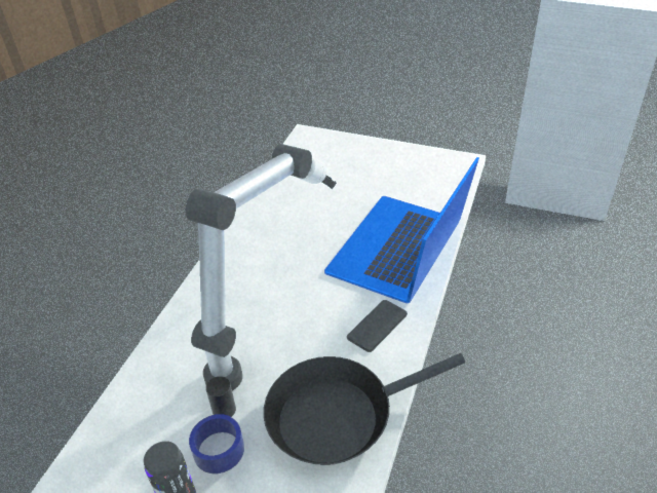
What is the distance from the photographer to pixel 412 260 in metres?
1.577

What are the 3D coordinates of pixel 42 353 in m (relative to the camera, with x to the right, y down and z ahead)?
(-1.016, 0.382, 2.388)

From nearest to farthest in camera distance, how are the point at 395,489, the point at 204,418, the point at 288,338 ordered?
the point at 204,418 < the point at 288,338 < the point at 395,489

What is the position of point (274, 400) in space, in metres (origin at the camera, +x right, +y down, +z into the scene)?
(-0.104, 0.299, 1.281)

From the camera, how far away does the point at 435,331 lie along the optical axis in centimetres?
237.8

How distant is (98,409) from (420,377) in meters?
0.640

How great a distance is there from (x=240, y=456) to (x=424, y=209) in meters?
0.814

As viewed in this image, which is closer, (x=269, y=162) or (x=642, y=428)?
(x=269, y=162)

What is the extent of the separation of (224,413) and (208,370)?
10.3 centimetres

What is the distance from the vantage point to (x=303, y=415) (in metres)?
1.280

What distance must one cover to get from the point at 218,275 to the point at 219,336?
0.423ft

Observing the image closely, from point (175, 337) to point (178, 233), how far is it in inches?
57.21

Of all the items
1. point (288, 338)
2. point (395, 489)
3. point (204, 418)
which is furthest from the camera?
point (395, 489)

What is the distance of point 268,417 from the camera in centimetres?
124.4

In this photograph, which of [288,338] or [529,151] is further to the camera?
[529,151]

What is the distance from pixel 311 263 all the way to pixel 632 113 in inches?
61.36

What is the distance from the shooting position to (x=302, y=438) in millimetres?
1243

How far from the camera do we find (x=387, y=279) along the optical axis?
1531 millimetres

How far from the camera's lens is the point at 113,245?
2.803 metres

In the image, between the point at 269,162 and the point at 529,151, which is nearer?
the point at 269,162

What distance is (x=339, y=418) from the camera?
127.0 cm

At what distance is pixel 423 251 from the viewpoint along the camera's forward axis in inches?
53.49

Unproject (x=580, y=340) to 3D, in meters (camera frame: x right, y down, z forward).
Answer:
(0.908, 0.339, 2.313)
